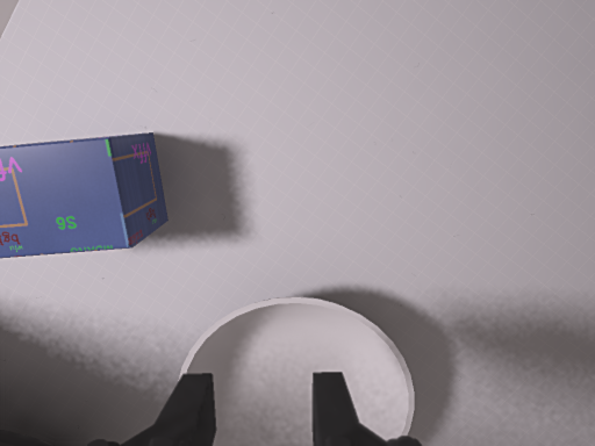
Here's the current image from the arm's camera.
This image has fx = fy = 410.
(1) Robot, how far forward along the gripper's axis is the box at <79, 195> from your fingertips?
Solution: I'd say 58 millimetres.
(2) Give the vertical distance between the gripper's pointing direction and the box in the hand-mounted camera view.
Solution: Move 54 millimetres up.
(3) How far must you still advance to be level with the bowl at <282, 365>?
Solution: That'd be 100 millimetres.
